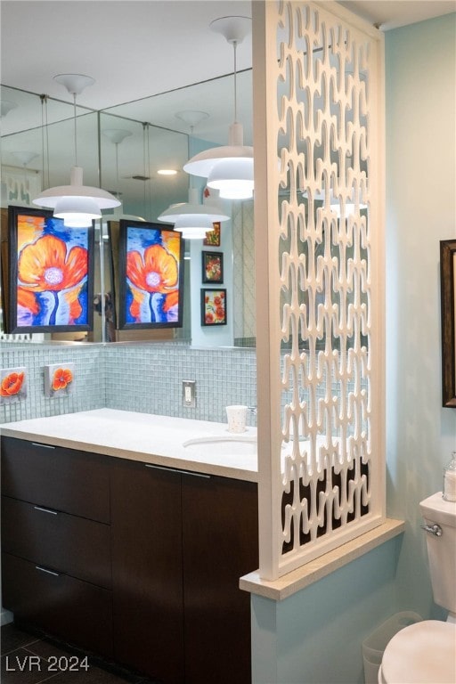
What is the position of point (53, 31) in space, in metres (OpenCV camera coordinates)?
(-0.59, -1.05, 2.32)

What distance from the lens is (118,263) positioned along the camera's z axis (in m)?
3.33

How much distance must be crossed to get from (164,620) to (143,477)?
1.78 feet

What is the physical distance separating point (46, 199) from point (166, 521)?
4.82ft

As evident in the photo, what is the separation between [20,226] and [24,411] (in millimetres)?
939

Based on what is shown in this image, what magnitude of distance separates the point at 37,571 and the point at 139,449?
3.03 ft

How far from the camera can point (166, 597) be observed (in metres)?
2.60

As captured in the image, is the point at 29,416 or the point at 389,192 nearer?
the point at 389,192

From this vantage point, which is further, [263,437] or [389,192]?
[389,192]

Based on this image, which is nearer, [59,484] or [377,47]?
[377,47]

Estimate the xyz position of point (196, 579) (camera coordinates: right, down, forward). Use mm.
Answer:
(-114, 859, 2490)

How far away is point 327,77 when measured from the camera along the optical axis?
225 cm

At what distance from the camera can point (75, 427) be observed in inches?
126

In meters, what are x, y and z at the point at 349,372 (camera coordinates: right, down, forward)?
(0.43, 0.11, 2.41)

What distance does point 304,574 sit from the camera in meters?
2.14

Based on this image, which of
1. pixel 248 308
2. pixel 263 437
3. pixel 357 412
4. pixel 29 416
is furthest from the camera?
pixel 29 416

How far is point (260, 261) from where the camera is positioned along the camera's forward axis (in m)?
2.03

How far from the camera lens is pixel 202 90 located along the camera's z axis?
2.95 meters

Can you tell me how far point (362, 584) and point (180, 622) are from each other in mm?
687

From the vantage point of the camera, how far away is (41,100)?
309 cm

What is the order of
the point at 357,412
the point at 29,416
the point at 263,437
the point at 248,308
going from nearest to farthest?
the point at 263,437 < the point at 357,412 < the point at 248,308 < the point at 29,416

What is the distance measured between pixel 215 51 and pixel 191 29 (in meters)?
0.25

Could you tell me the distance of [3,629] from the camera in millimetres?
3223
